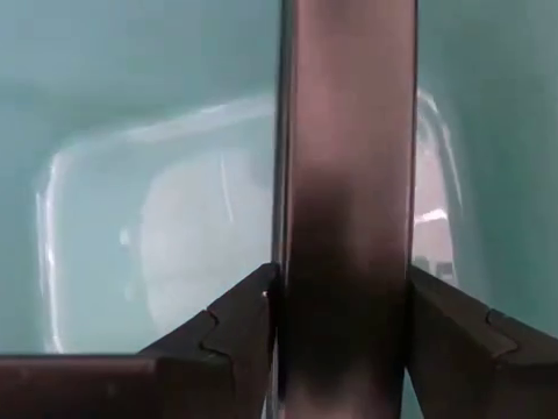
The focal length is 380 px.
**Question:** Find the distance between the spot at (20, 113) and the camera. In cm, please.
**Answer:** 21.4 centimetres

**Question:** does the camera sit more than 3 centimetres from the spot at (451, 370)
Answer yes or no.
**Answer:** yes

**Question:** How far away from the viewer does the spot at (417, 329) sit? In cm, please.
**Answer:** 8.3 centimetres

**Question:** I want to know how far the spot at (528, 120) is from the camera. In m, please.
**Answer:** 0.174 metres

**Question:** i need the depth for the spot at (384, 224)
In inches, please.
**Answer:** 3.3 inches

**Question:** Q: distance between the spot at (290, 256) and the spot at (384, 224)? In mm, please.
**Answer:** 23 millimetres

